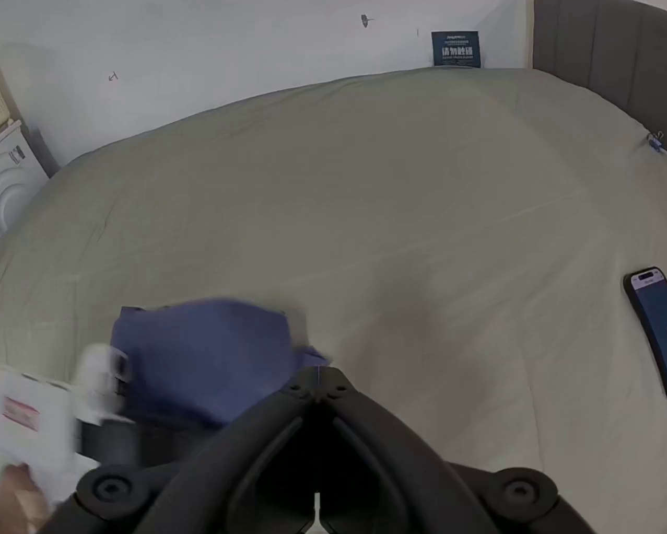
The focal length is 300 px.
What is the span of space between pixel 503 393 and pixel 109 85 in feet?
4.749

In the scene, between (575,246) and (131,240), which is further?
(131,240)

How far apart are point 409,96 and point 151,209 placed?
2.048 feet

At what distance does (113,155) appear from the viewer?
32.16 inches

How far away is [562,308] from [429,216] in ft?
0.605

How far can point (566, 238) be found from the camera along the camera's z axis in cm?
27.6

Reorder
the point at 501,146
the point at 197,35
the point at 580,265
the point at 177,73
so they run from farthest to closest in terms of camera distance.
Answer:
1. the point at 177,73
2. the point at 197,35
3. the point at 501,146
4. the point at 580,265

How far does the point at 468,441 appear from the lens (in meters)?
0.187

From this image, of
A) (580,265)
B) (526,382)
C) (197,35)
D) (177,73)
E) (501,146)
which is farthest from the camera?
(177,73)

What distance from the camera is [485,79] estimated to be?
2.145 ft

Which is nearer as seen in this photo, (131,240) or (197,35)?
(131,240)

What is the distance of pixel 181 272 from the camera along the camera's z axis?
0.348 metres

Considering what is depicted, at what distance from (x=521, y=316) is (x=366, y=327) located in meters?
0.146

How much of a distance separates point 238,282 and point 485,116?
0.540 m

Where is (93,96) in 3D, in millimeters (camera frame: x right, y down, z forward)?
(-1010, -690, 823)

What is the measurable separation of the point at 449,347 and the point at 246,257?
24.4 centimetres

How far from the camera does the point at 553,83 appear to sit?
1.825 ft

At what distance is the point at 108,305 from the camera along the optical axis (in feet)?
1.075

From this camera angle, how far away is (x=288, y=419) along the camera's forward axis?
0.074 m

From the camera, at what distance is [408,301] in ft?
0.901

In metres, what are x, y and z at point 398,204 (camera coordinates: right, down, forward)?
(0.083, -0.078, 0.363)

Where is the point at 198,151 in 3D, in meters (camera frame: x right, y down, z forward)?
(-0.319, -0.268, 0.614)
